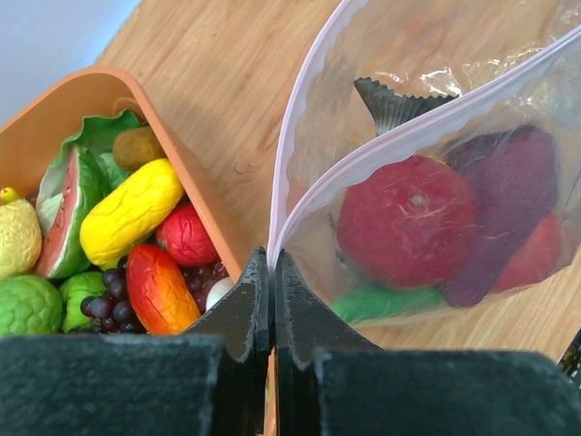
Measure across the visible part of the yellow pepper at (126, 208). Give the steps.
Physical size ~ 4.9 cm
Endpoints: (112, 192), (149, 233)
Apparent size = sqrt((149 - 112)**2 + (233 - 192)**2) = 55 px
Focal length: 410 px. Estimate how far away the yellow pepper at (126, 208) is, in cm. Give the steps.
Depth = focal length * physical size / apparent size = 410 * 4.9 / 55 = 36.5 cm
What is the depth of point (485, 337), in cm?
36.6
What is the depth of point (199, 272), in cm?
40.1
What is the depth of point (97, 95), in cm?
40.4
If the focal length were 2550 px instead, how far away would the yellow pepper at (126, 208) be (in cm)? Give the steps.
Depth = focal length * physical size / apparent size = 2550 * 4.9 / 55 = 227.2 cm
